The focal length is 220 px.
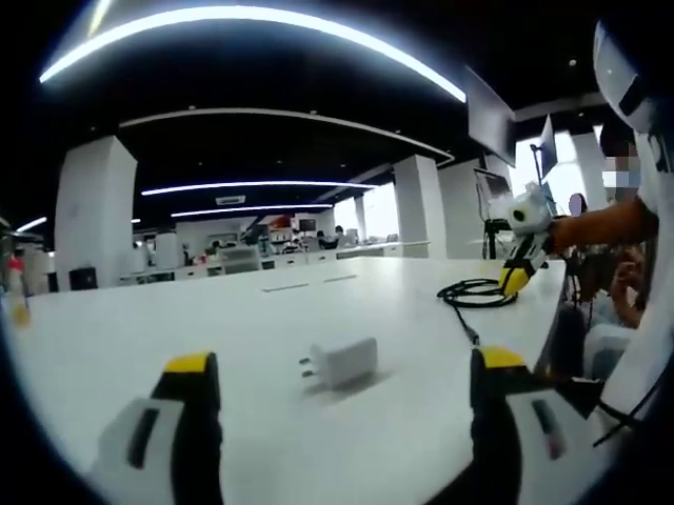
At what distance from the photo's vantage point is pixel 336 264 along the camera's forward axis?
116.5cm

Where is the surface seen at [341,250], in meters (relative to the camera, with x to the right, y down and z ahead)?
(0.008, -0.026, 3.434)

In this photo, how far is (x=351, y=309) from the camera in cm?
37.1

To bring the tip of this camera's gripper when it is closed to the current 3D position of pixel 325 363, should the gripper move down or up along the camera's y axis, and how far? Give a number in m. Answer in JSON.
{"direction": "down", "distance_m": 0.032}

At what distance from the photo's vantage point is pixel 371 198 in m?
6.33

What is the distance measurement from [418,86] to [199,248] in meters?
6.58

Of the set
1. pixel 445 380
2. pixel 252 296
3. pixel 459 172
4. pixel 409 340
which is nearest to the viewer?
pixel 445 380

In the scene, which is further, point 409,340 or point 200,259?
point 200,259

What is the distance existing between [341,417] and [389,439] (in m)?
0.04

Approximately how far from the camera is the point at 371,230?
637.4 cm

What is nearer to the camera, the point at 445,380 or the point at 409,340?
the point at 445,380

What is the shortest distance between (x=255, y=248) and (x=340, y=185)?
14.334 ft

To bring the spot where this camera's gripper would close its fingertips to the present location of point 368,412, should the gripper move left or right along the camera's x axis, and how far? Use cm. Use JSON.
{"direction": "right", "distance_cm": 2.1}

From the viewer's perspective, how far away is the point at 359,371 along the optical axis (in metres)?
0.16

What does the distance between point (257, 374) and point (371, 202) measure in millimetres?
6435

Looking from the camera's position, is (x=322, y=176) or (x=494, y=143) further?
(x=322, y=176)

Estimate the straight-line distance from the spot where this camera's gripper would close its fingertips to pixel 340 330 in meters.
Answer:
0.16

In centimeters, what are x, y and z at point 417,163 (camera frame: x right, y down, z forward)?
(178.4, -208.0, 464.9)

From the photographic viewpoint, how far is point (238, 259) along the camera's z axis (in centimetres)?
216.9

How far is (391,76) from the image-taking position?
2.16 m

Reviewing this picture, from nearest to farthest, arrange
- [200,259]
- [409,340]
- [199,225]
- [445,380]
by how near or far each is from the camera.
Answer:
[445,380]
[409,340]
[200,259]
[199,225]

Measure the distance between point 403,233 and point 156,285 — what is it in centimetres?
510.4

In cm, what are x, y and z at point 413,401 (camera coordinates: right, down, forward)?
(5.1, 10.6, 12.5)

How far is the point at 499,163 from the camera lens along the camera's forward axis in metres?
3.80

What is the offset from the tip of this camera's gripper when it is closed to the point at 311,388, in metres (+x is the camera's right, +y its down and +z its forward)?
(-0.022, 0.061, 0.031)

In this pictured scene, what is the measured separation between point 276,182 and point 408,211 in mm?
3347

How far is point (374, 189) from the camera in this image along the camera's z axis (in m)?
6.21
